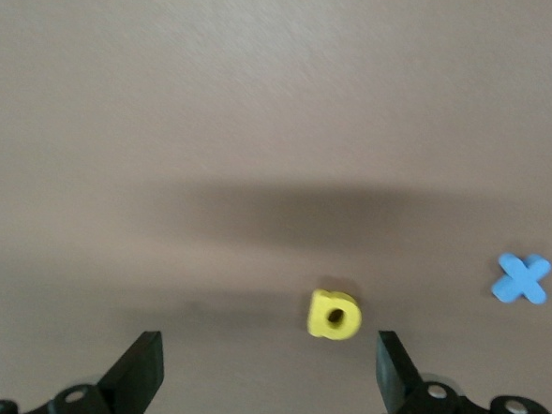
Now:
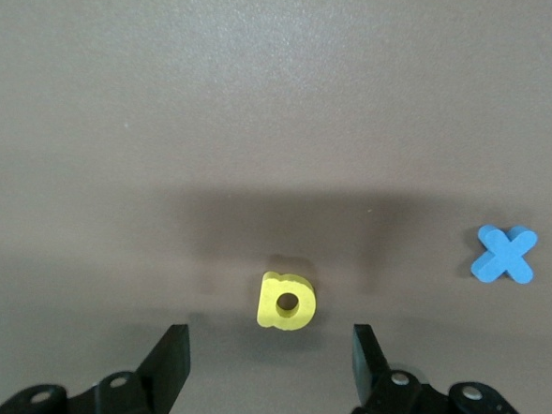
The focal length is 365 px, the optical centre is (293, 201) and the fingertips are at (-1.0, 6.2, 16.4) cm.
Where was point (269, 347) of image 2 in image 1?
[318, 353]
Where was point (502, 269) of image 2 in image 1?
[519, 291]
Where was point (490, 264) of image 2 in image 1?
[509, 287]
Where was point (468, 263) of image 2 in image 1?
[489, 285]
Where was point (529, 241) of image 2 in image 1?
[543, 268]
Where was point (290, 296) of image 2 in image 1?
[337, 311]
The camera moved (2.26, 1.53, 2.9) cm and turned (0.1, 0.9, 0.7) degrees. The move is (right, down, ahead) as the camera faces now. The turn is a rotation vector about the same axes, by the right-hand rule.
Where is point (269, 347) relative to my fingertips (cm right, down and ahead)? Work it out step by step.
In image 1: (318, 353)
Lens distortion: small
Corrected for the turn = (318, 353) rotated by (-0.1, -0.9, -0.7) degrees = (314, 353)
Shift in x = 314 − 269 = 45 px
Pixels from centre = 314 − 293 = 21 px
Depth = (focal length × move right − pixels from centre × move ahead) ÷ shift = (365 × 2.26 − 21 × 2.9) ÷ 45 = (824.9 − 60.9) ÷ 45 = 764 ÷ 45 = 17.0 cm
Right of the camera = (x − centre x) × depth ÷ focal length = (269 − 293) × 17.0 ÷ 365 = -1.1 cm
Down from the camera = (y − centre y) × depth ÷ focal length = (347 − 201) × 17.0 ÷ 365 = 6.8 cm
From the fingertips = (right, down, depth) − fingertips = (-1.1, 6.8, 17.0) − (-1.0, 6.2, 16.4) = (-0.1, 0.6, 0.6) cm
Would closing now pinch that exact spot? maybe
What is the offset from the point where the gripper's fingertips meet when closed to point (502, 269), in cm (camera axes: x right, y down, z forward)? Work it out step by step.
In image 1: (519, 291)
Lens distortion: small
Corrected for the turn = (519, 291) rotated by (-0.1, -0.9, -0.7) degrees = (512, 288)
Shift in y = 288 − 269 = 19 px
Pixels from centre = 288 − 201 = 87 px
Depth = (focal length × move down − pixels from centre × move ahead) ÷ shift = (365 × 1.53 − 87 × 2.9) ÷ 19 = (558.45 − 252.3) ÷ 19 = 306.15 ÷ 19 = 16.1 cm
Right of the camera = (x − centre x) × depth ÷ focal length = (502 − 293) × 16.1 ÷ 365 = 9.2 cm
Down from the camera = (y − centre y) × depth ÷ focal length = (269 − 201) × 16.1 ÷ 365 = 3.0 cm
From the fingertips = (right, down, depth) − fingertips = (9.2, 3.0, 16.1) − (-1.0, 6.2, 16.4) = (10.2, -3.2, -0.3) cm
Would closing now pinch that exact spot? no
